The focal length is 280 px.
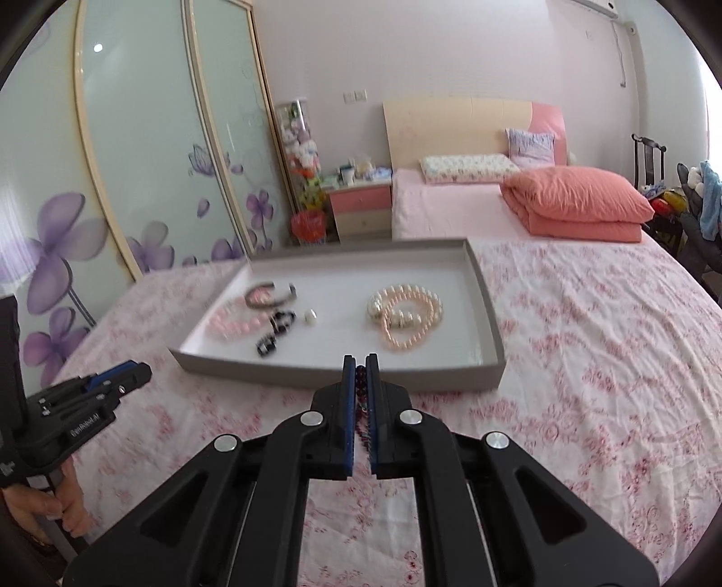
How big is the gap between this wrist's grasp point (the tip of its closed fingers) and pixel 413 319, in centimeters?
14.8

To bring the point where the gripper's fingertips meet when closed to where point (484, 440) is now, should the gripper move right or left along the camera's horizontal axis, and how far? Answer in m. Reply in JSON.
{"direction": "right", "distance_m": 0.031}

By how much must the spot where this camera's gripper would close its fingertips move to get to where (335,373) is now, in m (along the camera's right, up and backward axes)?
(-0.020, -0.024, -0.075)

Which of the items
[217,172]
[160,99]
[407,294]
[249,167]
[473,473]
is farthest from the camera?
[249,167]

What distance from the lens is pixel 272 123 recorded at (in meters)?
1.846

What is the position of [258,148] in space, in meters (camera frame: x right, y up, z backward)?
(-0.730, 1.032, -1.705)

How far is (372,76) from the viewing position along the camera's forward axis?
1.615 meters

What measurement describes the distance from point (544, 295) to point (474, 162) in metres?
1.685

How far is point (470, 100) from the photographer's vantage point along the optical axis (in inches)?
61.90

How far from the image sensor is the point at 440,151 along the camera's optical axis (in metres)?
1.827

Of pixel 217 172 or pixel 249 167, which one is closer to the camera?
pixel 217 172

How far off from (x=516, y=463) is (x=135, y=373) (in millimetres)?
244

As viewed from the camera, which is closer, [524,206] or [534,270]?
[534,270]

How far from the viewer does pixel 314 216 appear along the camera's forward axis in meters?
2.004

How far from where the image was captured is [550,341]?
0.218 metres

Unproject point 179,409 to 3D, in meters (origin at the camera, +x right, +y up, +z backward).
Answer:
(-0.184, -0.118, -0.221)

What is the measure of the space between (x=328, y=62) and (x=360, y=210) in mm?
1237

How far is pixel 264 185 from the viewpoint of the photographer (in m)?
1.810

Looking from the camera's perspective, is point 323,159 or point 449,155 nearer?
point 449,155

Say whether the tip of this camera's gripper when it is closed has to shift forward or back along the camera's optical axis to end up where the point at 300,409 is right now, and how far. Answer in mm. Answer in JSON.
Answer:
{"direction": "forward", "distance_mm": 83}

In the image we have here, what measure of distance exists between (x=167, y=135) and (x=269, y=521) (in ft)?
4.816

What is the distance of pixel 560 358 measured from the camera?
20.0cm

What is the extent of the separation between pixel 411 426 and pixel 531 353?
0.205m

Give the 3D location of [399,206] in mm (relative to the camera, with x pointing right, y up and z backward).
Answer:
(205, 460, -1418)

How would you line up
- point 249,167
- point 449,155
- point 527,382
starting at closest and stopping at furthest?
point 527,382, point 249,167, point 449,155

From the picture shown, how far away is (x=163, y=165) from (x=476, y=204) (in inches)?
60.04

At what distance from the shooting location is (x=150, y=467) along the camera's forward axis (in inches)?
6.44
